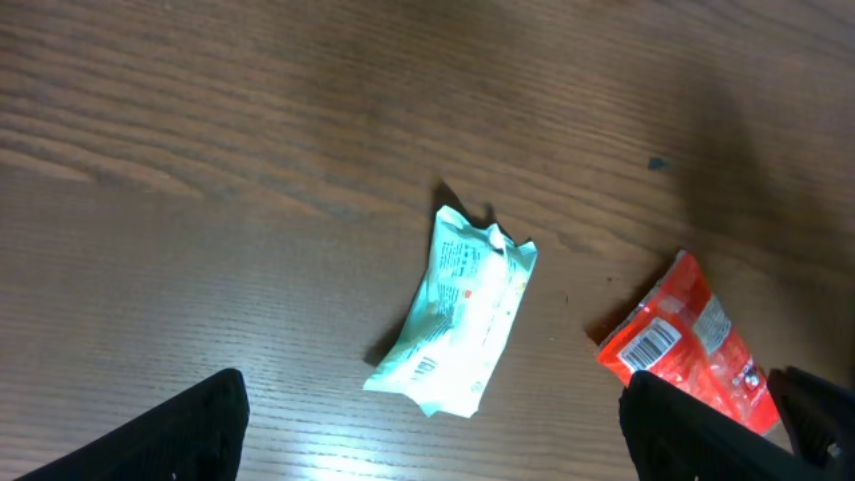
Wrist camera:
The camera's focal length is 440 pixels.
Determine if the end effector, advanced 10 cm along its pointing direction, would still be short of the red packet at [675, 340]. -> yes
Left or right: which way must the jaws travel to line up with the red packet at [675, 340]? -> right
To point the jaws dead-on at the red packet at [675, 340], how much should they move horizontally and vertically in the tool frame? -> right 17.6 cm, down 12.8 cm
